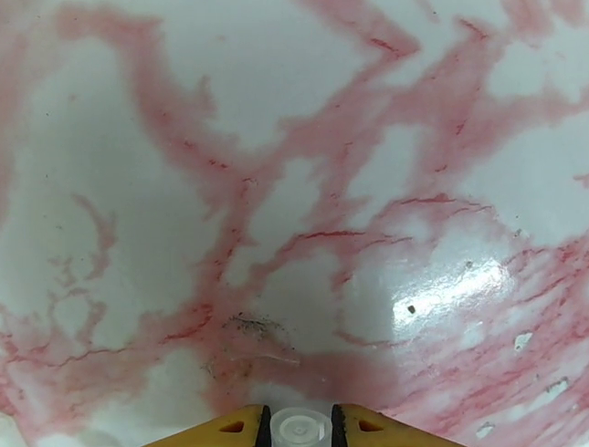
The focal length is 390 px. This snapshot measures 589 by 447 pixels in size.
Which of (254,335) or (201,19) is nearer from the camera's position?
(201,19)

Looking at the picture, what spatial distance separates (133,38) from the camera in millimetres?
63

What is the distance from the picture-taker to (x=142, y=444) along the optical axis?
0.094m

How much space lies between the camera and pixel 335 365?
8.7cm

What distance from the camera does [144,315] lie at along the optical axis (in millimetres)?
81

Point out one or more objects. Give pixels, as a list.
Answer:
- small clear pen cap (299,430)

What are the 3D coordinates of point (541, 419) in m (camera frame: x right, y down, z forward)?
(0.090, 0.071, 0.104)

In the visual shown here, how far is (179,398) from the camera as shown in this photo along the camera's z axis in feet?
0.291

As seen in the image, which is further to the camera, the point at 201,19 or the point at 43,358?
the point at 43,358

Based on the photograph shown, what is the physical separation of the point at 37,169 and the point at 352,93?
6.8cm

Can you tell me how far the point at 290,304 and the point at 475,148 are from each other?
0.051 metres

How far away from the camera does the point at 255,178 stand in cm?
7.3

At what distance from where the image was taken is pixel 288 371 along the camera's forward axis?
87 mm

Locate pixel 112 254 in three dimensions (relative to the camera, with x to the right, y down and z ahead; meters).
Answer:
(-0.039, 0.006, 0.076)

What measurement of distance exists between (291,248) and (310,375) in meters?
0.033

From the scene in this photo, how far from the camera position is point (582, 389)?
0.102 m

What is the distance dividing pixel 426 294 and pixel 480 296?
0.015 metres
